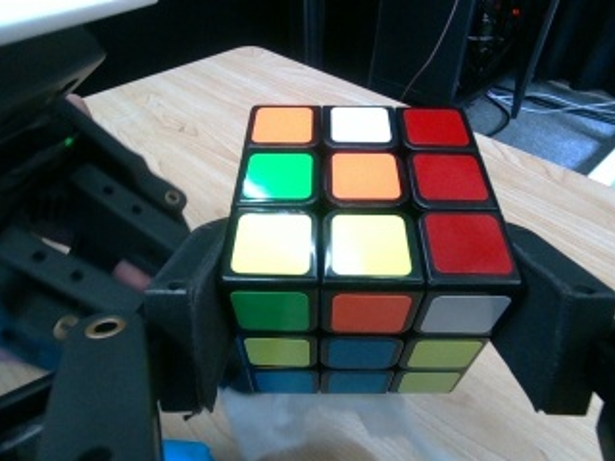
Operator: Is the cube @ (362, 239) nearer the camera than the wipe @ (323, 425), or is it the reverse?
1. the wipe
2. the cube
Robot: 2.
